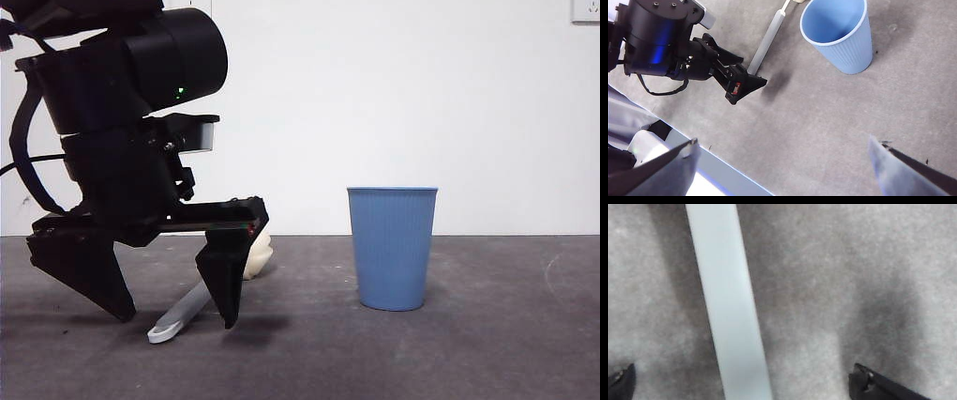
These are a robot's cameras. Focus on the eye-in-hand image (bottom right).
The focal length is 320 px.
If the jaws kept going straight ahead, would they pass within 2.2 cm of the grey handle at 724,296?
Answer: no
